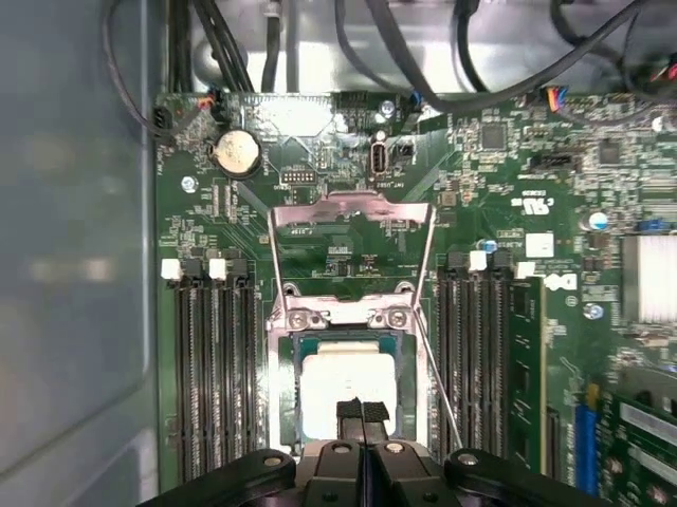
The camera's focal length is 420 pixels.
Input: depth from camera for the cpu @ (341,370)
Report lengths in centimetres.
Output: 19.5 cm
Input: depth from camera for the motherboard @ (497,180)
Report lengths in centimetres.
Output: 20.5 cm
Input: How distant is the cpu @ (341,370) from pixel (470,201) (centimetres)?
Output: 10.3 cm
Input: Quick check: how far is pixel (60,457) from the motherboard @ (497,180) (centimetres)?
Output: 20.9 cm
Input: If I'm looking through this camera, how far away is pixel (561,126) (centimetres)?
Output: 20.6 cm
